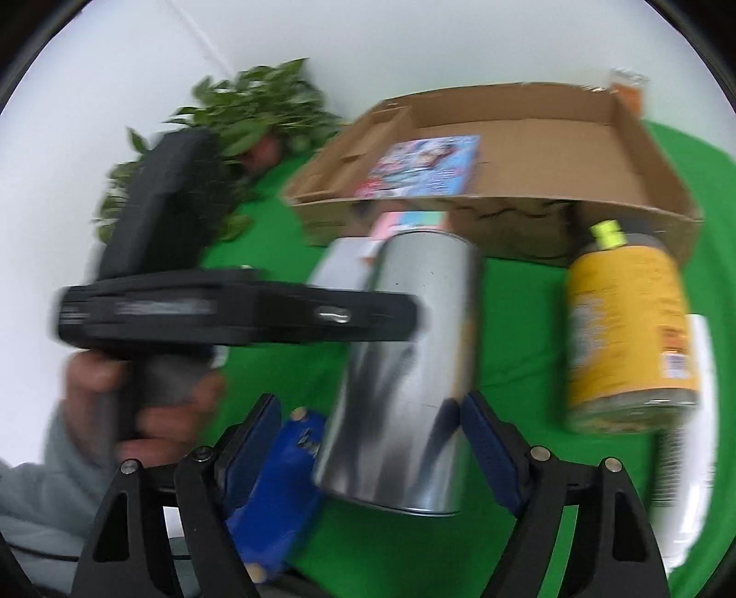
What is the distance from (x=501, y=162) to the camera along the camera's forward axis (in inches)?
12.94

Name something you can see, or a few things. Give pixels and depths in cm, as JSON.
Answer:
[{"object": "leafy plant", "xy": [239, 106], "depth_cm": 54.1}]

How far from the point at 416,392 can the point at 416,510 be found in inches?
2.13

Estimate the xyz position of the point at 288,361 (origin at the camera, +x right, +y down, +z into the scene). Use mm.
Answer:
(-84, 45, 288)

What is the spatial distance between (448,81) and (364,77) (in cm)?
23.5

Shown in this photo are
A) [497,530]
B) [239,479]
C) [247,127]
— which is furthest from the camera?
[247,127]

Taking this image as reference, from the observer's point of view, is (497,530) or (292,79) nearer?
(497,530)

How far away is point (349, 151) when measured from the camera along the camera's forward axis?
438 millimetres

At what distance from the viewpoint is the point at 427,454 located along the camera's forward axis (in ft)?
0.364

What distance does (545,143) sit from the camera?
0.311m

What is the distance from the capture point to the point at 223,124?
0.524m

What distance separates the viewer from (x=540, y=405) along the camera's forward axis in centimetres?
16.9

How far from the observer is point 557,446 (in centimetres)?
14.8

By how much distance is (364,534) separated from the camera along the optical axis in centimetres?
16.6

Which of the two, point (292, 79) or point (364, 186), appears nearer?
point (364, 186)

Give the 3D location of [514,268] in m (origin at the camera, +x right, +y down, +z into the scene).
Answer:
(0.135, -0.045, 0.235)

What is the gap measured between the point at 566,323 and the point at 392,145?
39.0 centimetres

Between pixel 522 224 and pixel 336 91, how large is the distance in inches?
29.90
